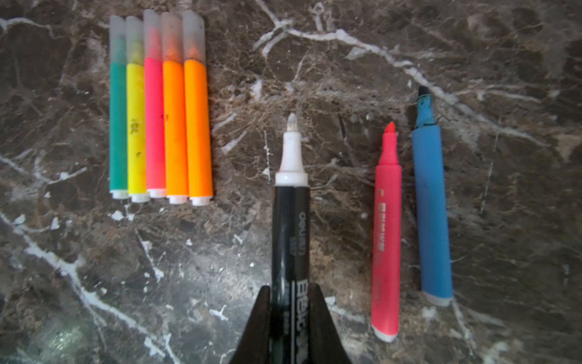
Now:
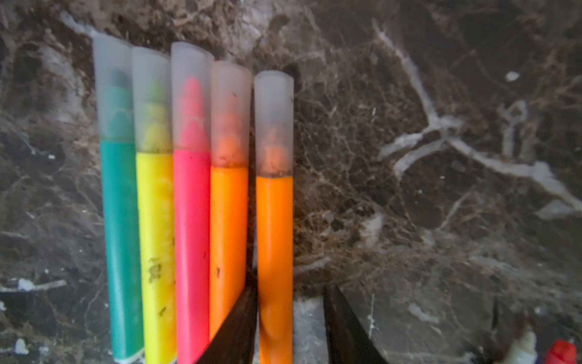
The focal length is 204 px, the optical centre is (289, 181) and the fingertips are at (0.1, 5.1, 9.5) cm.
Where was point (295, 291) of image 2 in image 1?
[218, 140]
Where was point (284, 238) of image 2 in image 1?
[200, 93]
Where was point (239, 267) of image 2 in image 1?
[179, 116]
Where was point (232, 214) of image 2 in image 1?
[173, 85]
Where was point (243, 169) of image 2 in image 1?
[179, 63]
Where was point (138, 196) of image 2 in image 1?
[127, 88]
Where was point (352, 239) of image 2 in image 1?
[246, 99]
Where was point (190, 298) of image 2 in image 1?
[153, 139]
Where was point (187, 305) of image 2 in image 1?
[150, 140]
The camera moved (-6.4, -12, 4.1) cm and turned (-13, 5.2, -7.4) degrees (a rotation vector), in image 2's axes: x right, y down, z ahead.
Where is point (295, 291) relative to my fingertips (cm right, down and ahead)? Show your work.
Same point in image 1: (218, 140)
Lens distortion: small
With the camera's turn undone = (218, 140) rotated by (13, -5.2, 7.4) degrees = (199, 74)
Shift in y = 74 − 291 = -217 px
Pixels from centre = 74 − 181 = -107 px
Depth = (focal length × move down − pixels from centre × move ahead) ÷ shift = (204 × (-12) − (-107) × 4.1) ÷ (-217) = (-2448 − (-438.7)) ÷ (-217) = -2009.3 ÷ (-217) = 9.3 cm
Right of the camera ≈ 0.3 cm
Down from the camera ≈ 4.7 cm
Offset = (right, down, depth) − fingertips = (0.3, 4.7, 9.3) − (0.1, 5.1, 9.5) = (0.2, -0.4, -0.2) cm
Is that point where the fingertips would close? yes
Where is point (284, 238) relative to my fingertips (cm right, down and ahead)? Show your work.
Same point in image 1: (200, 93)
Lens distortion: small
With the camera's turn undone = (200, 93) rotated by (13, -5.2, 7.4) degrees = (179, 10)
Shift in y = 10 − 238 = -228 px
Pixels from centre = 10 − 181 = -171 px
Depth = (focal length × move down − pixels from centre × move ahead) ÷ shift = (204 × (-12) − (-171) × 4.1) ÷ (-228) = (-2448 − (-701.1)) ÷ (-228) = -1746.9 ÷ (-228) = 7.7 cm
Right of the camera = (x − centre x) × depth ÷ focal length = (284 − 289) × 7.7 ÷ 204 = -0.2 cm
Down from the camera = (y − centre y) × depth ÷ focal length = (238 − 181) × 7.7 ÷ 204 = 2.2 cm
Offset = (right, down, depth) − fingertips = (-0.2, 2.2, 7.7) − (0.1, 5.1, 9.5) = (-0.3, -2.9, -1.8) cm
Is that point where the fingertips would close? no
